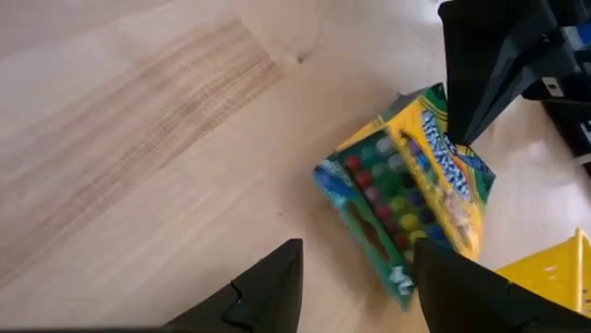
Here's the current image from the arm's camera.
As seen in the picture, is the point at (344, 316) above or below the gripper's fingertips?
below
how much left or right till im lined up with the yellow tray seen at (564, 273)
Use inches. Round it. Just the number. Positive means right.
+4
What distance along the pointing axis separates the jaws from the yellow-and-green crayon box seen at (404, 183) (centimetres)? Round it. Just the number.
4
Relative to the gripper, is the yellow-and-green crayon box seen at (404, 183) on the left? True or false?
false
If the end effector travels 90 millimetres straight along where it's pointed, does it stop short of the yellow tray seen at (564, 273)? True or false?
false
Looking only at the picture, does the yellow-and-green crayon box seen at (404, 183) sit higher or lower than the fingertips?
higher
